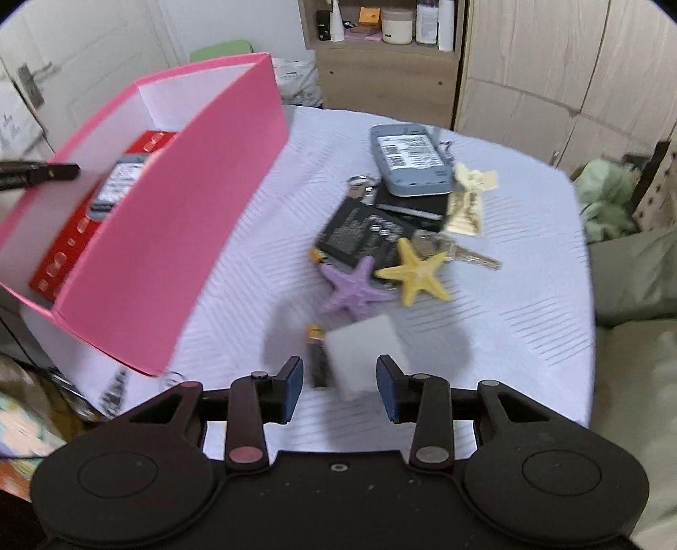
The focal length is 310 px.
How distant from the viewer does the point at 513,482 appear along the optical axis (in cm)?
4.4

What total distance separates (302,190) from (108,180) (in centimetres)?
22.4

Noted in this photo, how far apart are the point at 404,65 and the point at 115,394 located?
1018mm

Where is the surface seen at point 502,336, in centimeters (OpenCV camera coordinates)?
(11.5, 3.0, 19.7)

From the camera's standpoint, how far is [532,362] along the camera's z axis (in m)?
0.185

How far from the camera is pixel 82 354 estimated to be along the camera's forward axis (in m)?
0.209

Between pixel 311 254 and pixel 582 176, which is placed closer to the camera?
pixel 311 254

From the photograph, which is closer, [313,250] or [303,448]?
[303,448]

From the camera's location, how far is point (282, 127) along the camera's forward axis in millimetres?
296

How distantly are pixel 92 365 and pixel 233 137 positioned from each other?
0.225 m

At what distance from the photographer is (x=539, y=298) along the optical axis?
0.210 meters

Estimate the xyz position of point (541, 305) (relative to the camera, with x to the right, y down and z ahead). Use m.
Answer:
(0.156, 0.009, 0.207)

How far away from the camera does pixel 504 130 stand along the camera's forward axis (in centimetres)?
80.1

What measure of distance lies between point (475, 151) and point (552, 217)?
0.362ft

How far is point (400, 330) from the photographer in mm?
206

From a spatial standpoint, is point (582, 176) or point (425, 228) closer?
point (425, 228)

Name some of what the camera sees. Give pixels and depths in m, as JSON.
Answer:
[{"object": "yellow starfish", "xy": [417, 273], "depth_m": 0.210}, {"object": "black battery pack", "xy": [364, 233], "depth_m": 0.232}, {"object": "pale block", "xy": [366, 351], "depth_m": 0.177}, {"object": "table", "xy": [508, 322], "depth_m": 0.203}, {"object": "small battery", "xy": [318, 358], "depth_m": 0.200}, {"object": "purple starfish", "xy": [353, 292], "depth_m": 0.211}]

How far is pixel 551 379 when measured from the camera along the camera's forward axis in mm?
177
